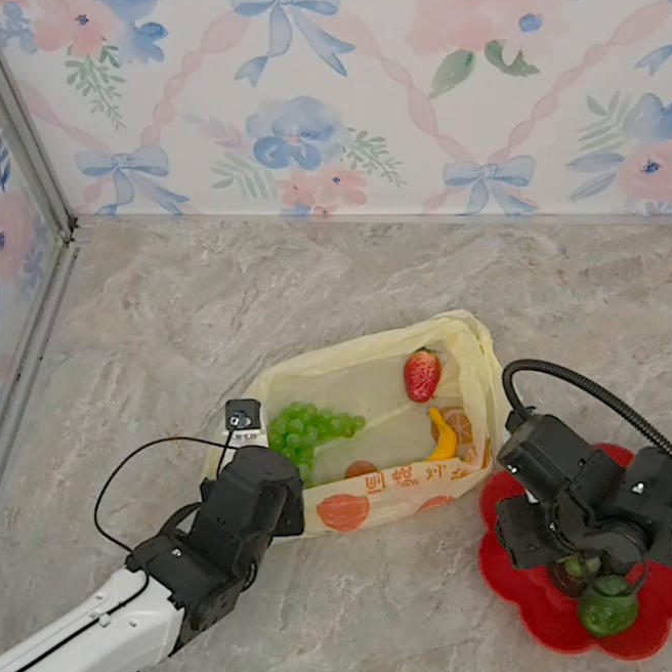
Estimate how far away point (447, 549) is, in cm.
89.7
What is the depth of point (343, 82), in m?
1.071
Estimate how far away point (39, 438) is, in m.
0.991
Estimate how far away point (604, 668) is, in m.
0.815
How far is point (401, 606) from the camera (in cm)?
85.6
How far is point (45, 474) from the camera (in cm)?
95.4
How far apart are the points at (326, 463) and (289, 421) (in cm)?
7.7
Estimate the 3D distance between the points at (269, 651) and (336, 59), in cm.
74.6
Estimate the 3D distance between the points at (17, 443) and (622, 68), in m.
0.957
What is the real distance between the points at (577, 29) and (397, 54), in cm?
24.0
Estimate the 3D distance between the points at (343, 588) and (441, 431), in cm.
22.5
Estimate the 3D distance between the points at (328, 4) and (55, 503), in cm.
71.3
